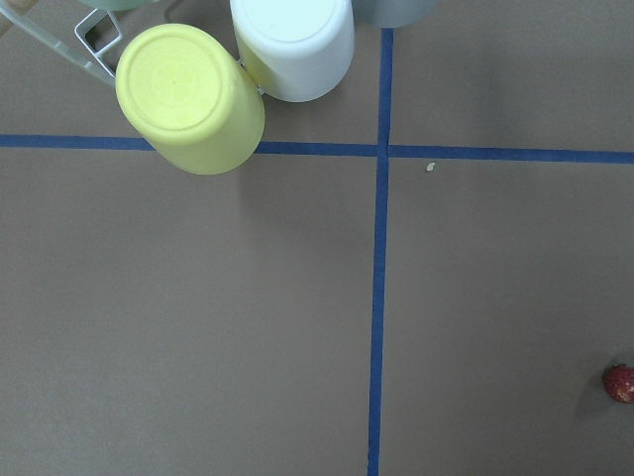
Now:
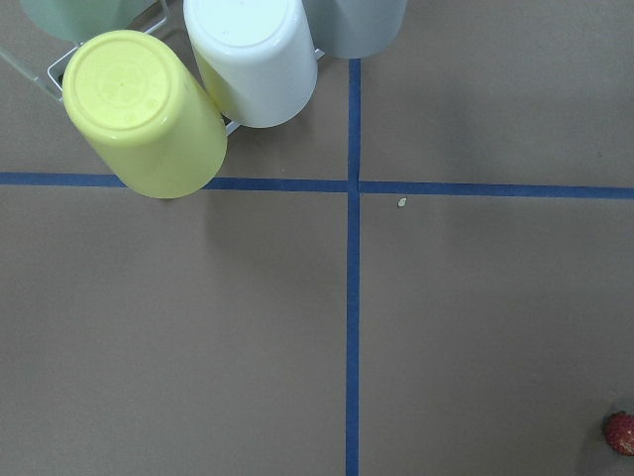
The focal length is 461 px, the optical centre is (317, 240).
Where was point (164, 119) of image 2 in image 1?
[216, 118]
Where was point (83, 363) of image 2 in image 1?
[131, 316]
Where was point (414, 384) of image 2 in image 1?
[433, 337]
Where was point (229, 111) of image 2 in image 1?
[268, 89]
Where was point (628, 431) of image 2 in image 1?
[626, 383]
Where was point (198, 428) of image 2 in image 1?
[238, 373]
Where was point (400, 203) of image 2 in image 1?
[428, 168]
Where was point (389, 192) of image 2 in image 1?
[418, 157]
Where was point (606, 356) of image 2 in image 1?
[614, 314]
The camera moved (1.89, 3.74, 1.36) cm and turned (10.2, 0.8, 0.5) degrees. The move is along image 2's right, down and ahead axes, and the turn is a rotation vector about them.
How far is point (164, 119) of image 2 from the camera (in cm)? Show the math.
Match in image 1: (216, 118)
Lens distortion: small
Corrected for the turn = (216, 118) rotated by (-10.2, -0.8, -0.5) degrees = (212, 203)
Disparity in y = 203 - 119 = 84 px
Pixels from centre = 203 - 240 = -37 px
Depth = (focal length * move down - pixels from centre * move ahead) / disparity = (461 * 3.74 - (-37) * 1.36) / 84 = (1724.14 - (-50.32)) / 84 = 1774.46 / 84 = 21.1 cm
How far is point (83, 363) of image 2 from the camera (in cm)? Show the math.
Match in image 1: (131, 316)
Lens distortion: small
Corrected for the turn = (131, 316) rotated by (-10.2, -0.8, -0.5) degrees = (115, 406)
Disparity in y = 406 - 363 = 43 px
Pixels from centre = 406 - 240 = 166 px
Depth = (focal length * move down - pixels from centre * move ahead) / disparity = (461 * 3.74 - 166 * 1.36) / 43 = (1724.14 - 225.76) / 43 = 1498.38 / 43 = 34.8 cm
